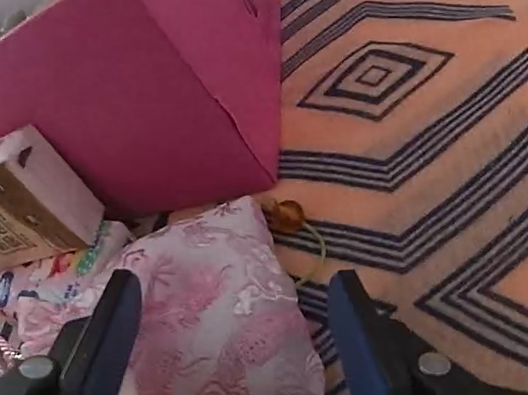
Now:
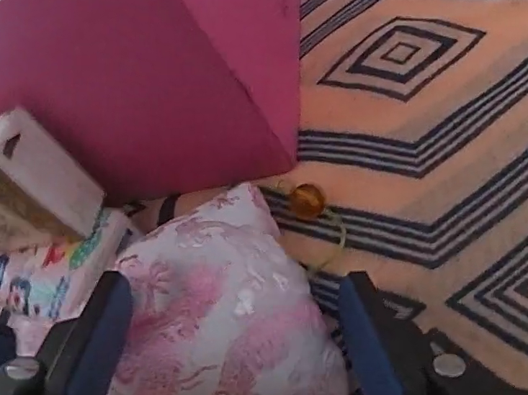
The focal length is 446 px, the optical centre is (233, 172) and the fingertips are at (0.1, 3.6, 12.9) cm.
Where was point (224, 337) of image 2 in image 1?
[222, 332]
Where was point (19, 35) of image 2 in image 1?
[22, 66]
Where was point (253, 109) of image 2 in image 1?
[236, 133]
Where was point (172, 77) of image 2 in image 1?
[163, 106]
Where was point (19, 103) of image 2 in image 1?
[27, 122]
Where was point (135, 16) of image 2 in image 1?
[130, 53]
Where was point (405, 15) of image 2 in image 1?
[379, 39]
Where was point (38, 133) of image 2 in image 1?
[47, 148]
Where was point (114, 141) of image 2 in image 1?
[111, 162]
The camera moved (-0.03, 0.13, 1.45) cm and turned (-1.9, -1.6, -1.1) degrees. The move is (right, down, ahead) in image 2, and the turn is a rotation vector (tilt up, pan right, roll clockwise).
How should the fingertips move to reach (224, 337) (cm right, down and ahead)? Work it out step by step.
Same point in image 1: (222, 332)
Lens distortion: too large to triangulate
Depth ~ 10.3 cm
Right of the camera ~ -0.2 cm
Down from the camera ~ 4.0 cm
From the fingertips = (right, down, depth) - fingertips = (-0.2, 4.0, 10.3) - (0.1, 3.6, 12.9) = (-0.3, 0.4, -2.6) cm
Between the fingers? maybe
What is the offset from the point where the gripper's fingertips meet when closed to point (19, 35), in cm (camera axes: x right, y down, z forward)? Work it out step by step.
Same point in image 1: (22, 66)
Lens distortion: too large to triangulate
Depth ~ 11.8 cm
Right of the camera ~ -6.4 cm
Down from the camera ~ -4.1 cm
From the fingertips = (right, down, depth) - fingertips = (-6.4, -4.1, 11.8) - (0.1, 3.6, 12.9) = (-6.5, -7.7, -1.1) cm
Between the fingers? no
